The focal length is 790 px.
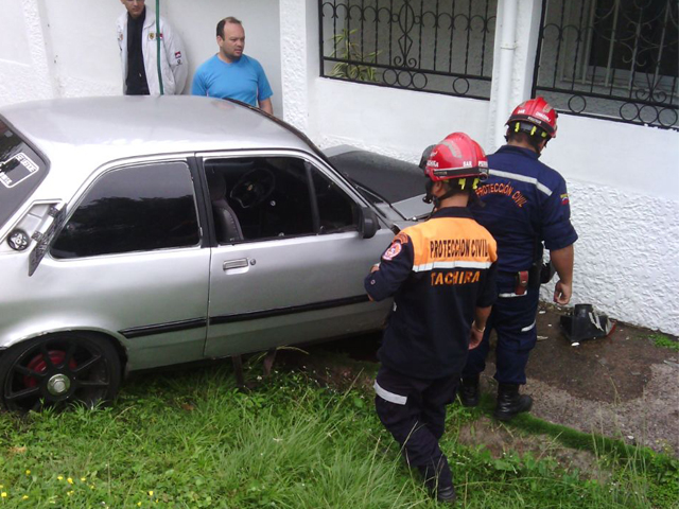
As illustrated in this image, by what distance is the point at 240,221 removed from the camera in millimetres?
4566

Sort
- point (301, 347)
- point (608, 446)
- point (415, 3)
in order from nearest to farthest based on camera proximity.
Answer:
point (608, 446), point (301, 347), point (415, 3)

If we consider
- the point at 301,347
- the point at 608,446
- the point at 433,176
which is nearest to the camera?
the point at 433,176

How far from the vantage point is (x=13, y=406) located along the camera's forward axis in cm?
402

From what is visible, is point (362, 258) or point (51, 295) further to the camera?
point (362, 258)

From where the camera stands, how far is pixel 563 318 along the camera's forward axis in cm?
546

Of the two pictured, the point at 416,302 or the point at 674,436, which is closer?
the point at 416,302

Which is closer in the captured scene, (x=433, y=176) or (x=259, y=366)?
(x=433, y=176)

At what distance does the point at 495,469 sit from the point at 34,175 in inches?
110

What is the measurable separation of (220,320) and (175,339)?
0.84 feet

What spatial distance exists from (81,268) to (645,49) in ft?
12.2

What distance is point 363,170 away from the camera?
548 centimetres

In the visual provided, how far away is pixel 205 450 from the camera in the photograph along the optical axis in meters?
3.94

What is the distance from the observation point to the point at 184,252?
4086 millimetres

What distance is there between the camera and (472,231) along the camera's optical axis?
3588 mm

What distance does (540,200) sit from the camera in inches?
165

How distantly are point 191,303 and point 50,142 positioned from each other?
3.60 feet

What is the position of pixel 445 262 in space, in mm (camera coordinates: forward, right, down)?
(3533, 473, 36)

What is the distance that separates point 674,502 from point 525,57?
10.2 feet

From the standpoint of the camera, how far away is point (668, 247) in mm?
5273

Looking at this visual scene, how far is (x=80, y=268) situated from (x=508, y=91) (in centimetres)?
333

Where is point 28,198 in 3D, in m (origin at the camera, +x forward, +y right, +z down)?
(3.81, -1.50, -0.27)

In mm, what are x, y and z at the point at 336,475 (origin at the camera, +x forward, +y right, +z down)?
(3736, -13, 1048)
